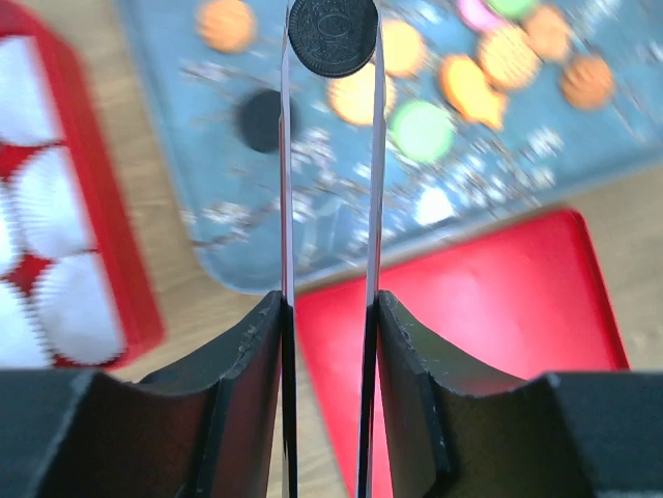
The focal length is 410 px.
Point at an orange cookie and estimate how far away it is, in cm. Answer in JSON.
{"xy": [510, 64], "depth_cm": 31.2}
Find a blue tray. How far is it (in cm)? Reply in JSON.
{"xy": [553, 150], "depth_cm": 32.8}
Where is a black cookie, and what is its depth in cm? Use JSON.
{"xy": [259, 113], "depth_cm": 30.8}
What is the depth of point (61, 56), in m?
0.278
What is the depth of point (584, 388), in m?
0.033
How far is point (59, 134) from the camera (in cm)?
25.1
